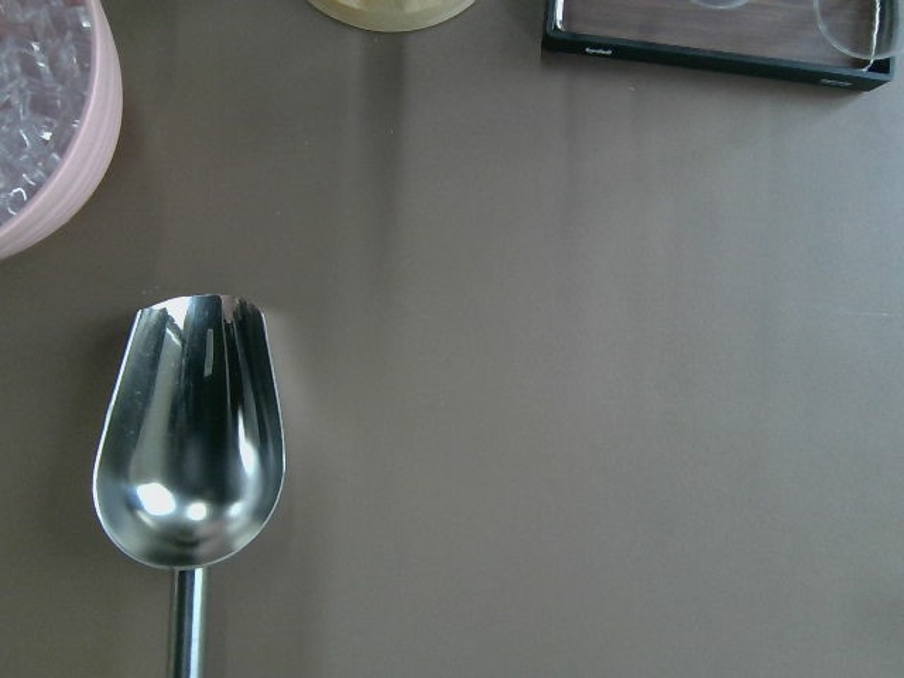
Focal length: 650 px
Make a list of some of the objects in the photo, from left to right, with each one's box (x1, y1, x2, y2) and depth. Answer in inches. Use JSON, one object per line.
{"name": "pink bowl", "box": [0, 0, 123, 258], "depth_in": 12.0}
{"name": "metal ice scoop", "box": [93, 295, 285, 678], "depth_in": 13.9}
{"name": "black tray", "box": [542, 0, 894, 90], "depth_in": 15.8}

